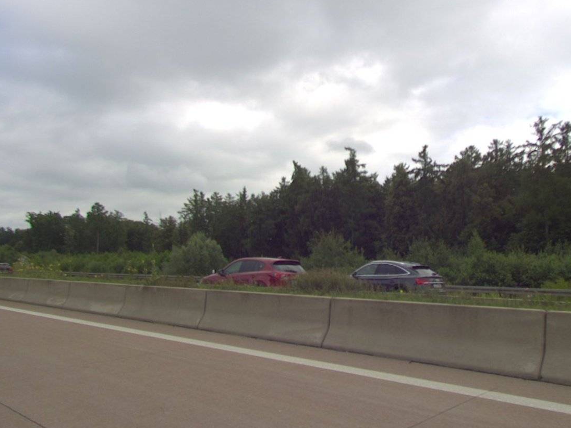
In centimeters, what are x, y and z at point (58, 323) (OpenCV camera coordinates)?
(-522, 249, 1244)

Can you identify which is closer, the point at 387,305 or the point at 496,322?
the point at 496,322

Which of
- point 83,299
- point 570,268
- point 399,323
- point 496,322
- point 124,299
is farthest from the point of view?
point 570,268

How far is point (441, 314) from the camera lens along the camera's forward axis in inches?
271

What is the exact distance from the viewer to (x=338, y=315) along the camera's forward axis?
8.28 metres

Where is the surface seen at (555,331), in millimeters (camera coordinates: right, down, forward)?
(3199, 1350, 5828)

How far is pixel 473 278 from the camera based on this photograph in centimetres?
1480

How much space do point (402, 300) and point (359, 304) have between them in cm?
92

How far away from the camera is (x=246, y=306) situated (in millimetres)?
9948

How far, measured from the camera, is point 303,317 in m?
8.83

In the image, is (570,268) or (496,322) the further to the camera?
(570,268)

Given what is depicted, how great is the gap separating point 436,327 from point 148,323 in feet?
24.1

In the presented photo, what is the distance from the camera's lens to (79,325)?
39.5 ft

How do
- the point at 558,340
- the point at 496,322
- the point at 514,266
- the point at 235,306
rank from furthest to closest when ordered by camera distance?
the point at 514,266 → the point at 235,306 → the point at 496,322 → the point at 558,340

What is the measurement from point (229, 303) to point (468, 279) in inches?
315

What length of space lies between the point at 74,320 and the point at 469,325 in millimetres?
9957

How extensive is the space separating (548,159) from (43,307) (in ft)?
249

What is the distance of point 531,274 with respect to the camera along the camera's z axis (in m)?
47.3

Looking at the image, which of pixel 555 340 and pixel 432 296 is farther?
pixel 432 296

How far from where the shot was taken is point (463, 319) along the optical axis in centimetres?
672

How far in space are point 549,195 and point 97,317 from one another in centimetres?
7553

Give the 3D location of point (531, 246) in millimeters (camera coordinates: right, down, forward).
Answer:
(36902, 4732, 75018)

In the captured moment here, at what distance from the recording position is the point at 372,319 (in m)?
7.78
